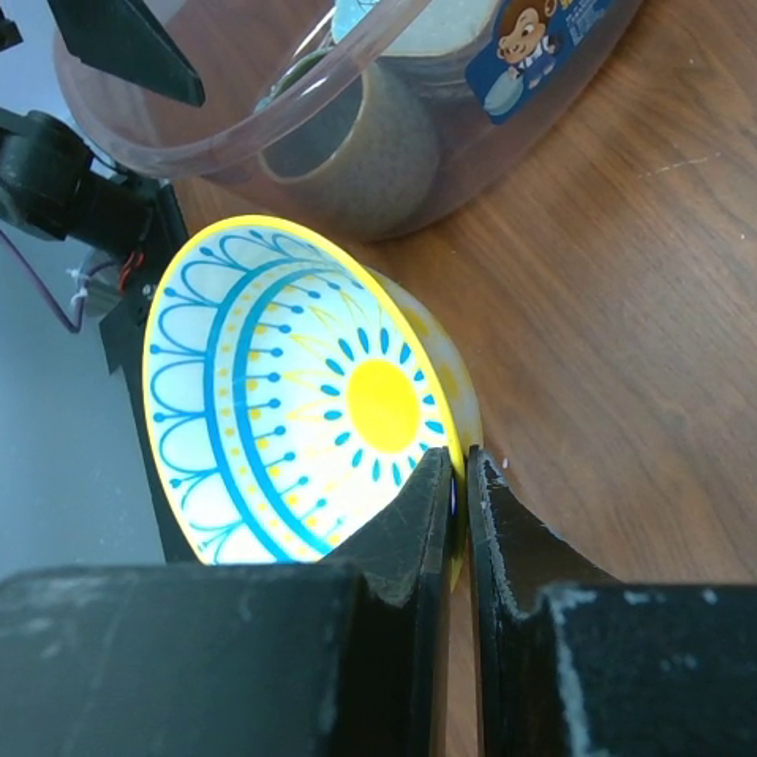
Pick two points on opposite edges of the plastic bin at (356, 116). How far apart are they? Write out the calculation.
True span ≈ 28.4 cm
Edge pixels: (76, 119), (553, 119)
Span in pixels = 553 − 76 = 477 px
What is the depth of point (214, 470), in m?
0.20
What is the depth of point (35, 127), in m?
0.48
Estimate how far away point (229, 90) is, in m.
0.51
